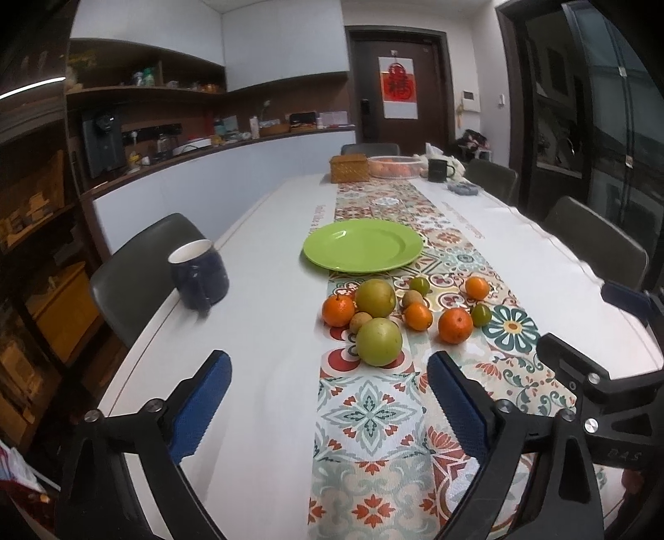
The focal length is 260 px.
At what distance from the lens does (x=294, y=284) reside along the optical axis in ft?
1.33

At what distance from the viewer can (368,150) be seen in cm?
138.6

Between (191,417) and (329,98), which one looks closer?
(191,417)

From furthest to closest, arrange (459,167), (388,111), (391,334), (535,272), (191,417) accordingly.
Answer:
(388,111) → (459,167) → (535,272) → (391,334) → (191,417)

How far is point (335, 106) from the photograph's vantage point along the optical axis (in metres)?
1.89

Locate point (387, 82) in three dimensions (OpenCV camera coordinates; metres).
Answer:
(0.563, -1.928, 1.861)

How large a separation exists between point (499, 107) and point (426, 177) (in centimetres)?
144.4

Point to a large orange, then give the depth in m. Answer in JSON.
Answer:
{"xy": [455, 325], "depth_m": 0.251}

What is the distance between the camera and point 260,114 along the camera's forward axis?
1940 millimetres

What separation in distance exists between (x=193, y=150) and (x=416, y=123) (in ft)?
6.71

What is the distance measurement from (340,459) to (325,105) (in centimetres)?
243.2

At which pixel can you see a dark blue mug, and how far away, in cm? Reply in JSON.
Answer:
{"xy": [198, 271], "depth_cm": 33.7}

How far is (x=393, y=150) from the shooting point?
1364 mm

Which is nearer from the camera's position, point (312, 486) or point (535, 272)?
point (312, 486)

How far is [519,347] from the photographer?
242mm

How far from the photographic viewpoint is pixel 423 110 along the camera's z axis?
1980 millimetres

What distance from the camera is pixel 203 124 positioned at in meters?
1.81

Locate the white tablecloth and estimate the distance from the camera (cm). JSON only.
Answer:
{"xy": [266, 290], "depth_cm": 40.0}

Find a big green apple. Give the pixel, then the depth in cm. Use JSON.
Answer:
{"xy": [379, 341], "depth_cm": 24.1}

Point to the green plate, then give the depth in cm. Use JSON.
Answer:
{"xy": [363, 244], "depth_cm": 48.6}

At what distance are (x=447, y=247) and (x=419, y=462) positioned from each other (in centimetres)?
40.1

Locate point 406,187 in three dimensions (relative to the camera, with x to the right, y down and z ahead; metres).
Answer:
(0.292, -0.361, 0.890)
